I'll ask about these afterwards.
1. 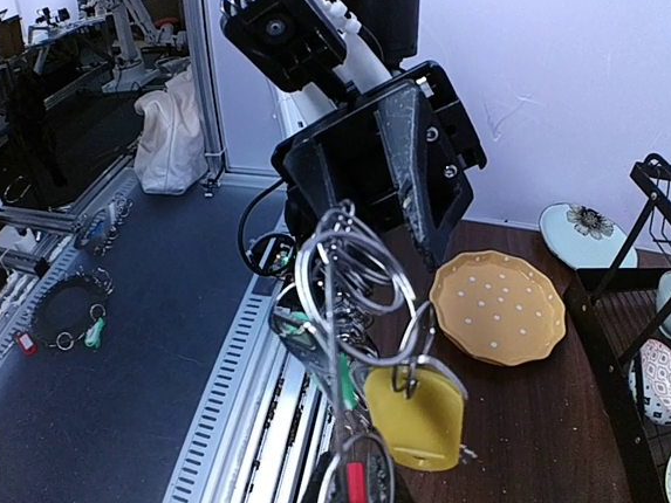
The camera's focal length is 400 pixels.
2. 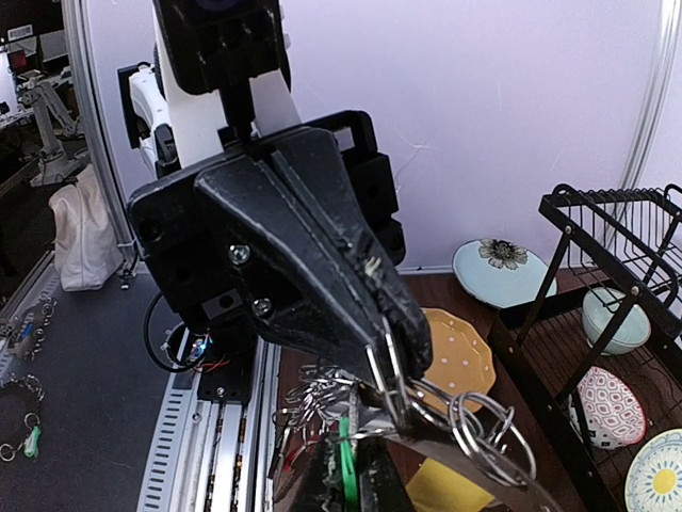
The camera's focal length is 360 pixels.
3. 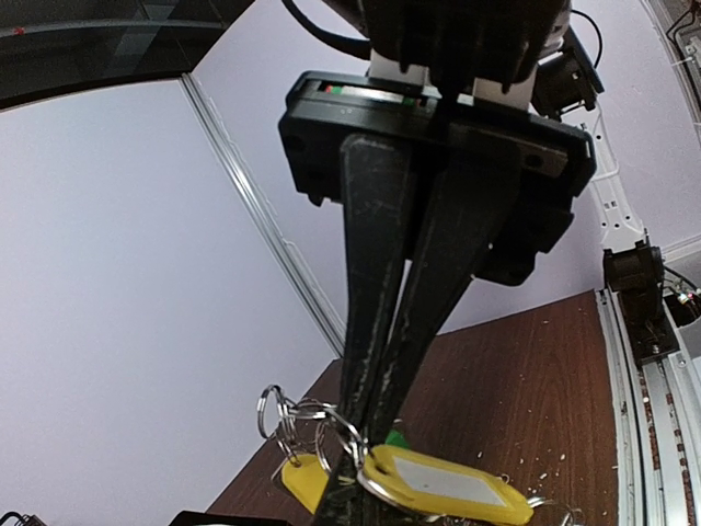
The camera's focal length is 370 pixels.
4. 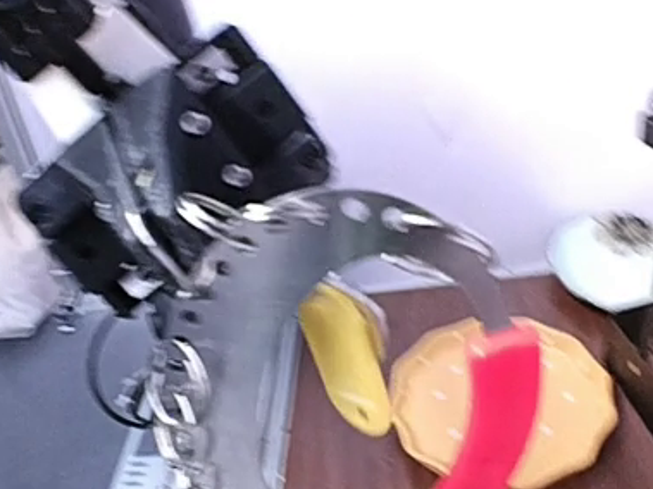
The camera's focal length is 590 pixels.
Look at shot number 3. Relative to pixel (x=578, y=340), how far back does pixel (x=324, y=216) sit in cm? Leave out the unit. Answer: 37.6
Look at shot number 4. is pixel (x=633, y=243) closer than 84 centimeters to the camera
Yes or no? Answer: Yes.
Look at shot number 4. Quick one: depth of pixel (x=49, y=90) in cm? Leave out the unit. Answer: 18.2
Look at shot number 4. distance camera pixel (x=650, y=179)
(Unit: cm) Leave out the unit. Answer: 65.1
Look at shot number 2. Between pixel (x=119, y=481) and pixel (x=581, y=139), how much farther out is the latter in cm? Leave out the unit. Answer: 25.2
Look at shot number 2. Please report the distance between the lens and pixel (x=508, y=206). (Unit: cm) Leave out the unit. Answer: 63.6
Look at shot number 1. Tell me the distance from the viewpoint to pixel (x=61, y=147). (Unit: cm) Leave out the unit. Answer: 245.0
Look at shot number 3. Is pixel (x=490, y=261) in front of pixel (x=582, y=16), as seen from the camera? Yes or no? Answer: Yes.
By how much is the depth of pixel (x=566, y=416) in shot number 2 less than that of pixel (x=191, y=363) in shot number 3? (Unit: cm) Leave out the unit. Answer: 38.7
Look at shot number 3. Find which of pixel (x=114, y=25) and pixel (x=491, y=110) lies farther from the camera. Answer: pixel (x=114, y=25)
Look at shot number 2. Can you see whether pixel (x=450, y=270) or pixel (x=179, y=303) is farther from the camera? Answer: pixel (x=450, y=270)
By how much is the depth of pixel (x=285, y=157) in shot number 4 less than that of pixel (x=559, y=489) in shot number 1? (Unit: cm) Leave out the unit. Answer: 13.5
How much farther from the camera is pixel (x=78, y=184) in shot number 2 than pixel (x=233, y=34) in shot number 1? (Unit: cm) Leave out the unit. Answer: 43.6
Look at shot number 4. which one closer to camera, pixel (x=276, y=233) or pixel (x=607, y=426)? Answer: pixel (x=276, y=233)
